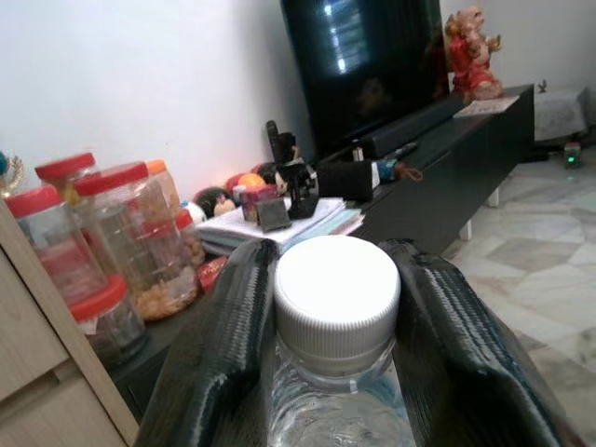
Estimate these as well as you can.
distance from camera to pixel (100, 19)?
It's about 0.839 m away.

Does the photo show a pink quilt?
nope

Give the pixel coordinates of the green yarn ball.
I can't spot any green yarn ball.

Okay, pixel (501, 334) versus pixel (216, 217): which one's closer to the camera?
That would be pixel (501, 334).

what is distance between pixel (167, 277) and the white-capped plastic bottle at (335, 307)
Roughly 0.655 m.

